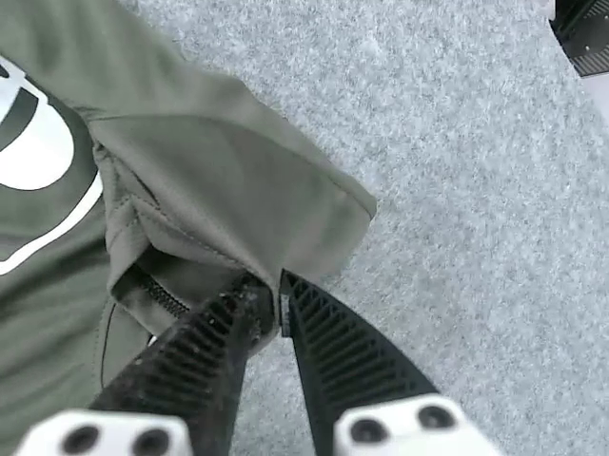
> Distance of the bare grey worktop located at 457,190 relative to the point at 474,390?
Estimated: 13 cm.
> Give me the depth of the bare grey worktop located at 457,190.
The depth is 26 cm.
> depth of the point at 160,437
The camera is 7 cm from the point at 160,437.
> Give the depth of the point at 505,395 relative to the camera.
29 cm from the camera.
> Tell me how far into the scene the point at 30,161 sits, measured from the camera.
Roughly 18 cm from the viewpoint.
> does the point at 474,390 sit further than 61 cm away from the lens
No
